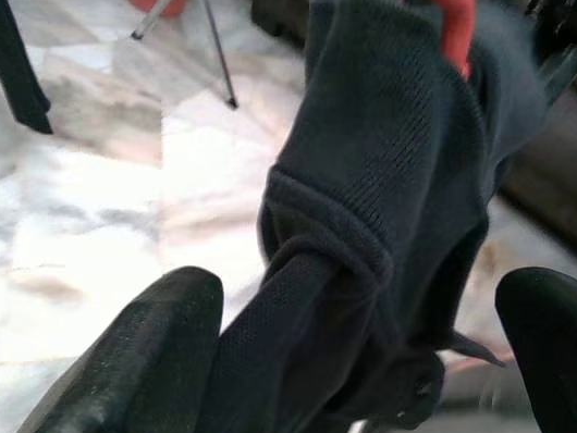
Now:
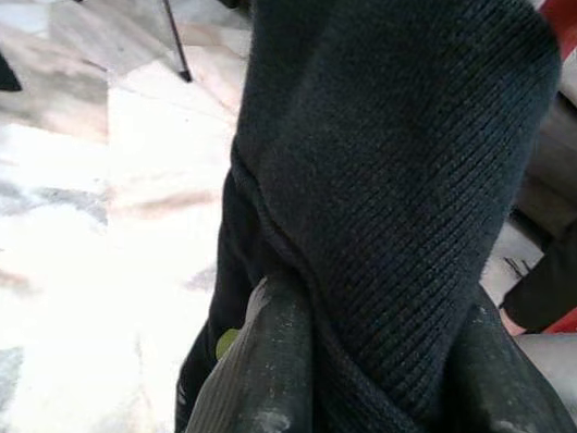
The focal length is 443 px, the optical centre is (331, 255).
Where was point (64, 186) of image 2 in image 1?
[123, 208]
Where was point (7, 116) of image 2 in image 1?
[75, 145]
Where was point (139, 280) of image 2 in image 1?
hidden
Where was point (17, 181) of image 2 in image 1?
[83, 204]
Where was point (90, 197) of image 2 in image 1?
[145, 218]
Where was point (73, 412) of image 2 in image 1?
hidden
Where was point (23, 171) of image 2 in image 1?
[87, 194]
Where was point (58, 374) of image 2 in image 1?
hidden
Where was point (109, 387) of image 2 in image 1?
hidden
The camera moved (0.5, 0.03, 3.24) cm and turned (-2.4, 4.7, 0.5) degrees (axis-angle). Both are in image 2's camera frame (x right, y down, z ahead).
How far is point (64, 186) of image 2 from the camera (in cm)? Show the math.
Match in image 1: (123, 208)
Lens distortion: small
With the camera's turn undone = (123, 208) rotated by (2.4, -4.7, -0.5) degrees = (75, 189)
Shift in x = 75 − 64 = 11 px
Pixels from centre = 75 − 331 = -256 px
Depth = (focal length × move right − pixels from centre × move ahead) / shift = (443 × 0.5 − (-256) × 3.24) / 11 = (221.5 − (-829.44)) / 11 = 1050.94 / 11 = 95.5 cm
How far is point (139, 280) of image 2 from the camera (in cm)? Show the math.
Match in image 1: hidden, so can't triangulate
Depth by eye ≈ 89.3 cm
